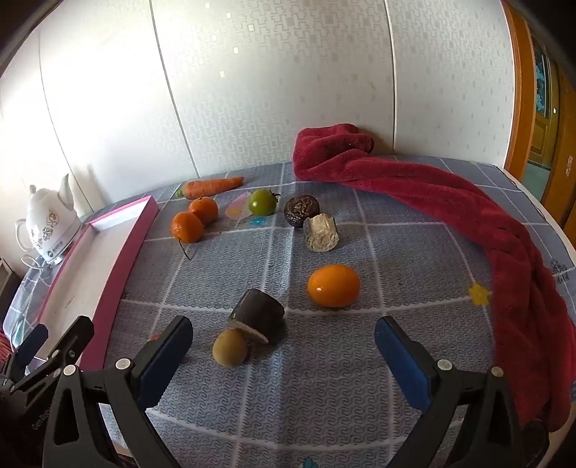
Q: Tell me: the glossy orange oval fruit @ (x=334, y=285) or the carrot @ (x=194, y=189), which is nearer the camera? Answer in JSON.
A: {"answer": "glossy orange oval fruit"}
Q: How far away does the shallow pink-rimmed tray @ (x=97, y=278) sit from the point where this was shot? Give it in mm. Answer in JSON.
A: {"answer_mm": 242}
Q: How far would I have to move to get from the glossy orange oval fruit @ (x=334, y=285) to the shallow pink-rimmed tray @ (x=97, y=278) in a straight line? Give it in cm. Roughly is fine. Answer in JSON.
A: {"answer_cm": 33}
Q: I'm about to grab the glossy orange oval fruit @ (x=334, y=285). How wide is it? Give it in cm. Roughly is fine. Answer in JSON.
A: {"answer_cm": 4}
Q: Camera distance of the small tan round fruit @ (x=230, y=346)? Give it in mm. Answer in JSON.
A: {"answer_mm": 139}
